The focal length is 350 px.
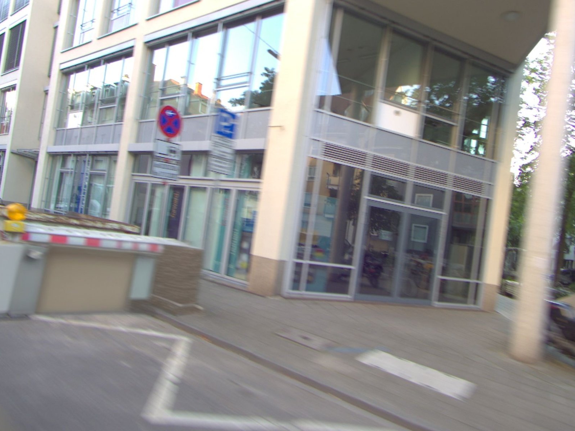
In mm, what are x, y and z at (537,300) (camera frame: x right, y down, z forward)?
(3842, 1261, 5305)

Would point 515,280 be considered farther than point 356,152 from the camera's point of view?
Yes

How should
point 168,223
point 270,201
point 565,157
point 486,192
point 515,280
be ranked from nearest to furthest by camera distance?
point 565,157 → point 270,201 → point 486,192 → point 168,223 → point 515,280

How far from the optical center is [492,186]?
9618 mm

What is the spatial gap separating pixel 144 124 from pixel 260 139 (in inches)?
204

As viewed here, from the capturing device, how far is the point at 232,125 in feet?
18.9

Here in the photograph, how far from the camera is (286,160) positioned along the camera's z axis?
7.57 m

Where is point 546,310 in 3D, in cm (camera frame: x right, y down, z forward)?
(398, 140, 531)

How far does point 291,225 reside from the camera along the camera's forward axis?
766cm

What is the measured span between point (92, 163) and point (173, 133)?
798cm

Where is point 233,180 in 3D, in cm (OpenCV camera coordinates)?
(-132, -83, 874)

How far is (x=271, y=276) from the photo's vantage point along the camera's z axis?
7441mm

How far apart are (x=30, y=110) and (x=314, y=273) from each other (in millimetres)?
17992

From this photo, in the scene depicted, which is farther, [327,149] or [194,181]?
[194,181]

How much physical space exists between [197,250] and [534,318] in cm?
752

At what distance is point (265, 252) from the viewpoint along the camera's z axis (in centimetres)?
759

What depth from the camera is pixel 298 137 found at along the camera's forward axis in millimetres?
7545

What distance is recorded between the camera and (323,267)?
814 cm

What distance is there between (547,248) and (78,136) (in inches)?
592

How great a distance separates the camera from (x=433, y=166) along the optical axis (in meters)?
8.91

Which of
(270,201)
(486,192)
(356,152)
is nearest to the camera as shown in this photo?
(270,201)

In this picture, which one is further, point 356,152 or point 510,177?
point 510,177

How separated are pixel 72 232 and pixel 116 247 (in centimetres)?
58
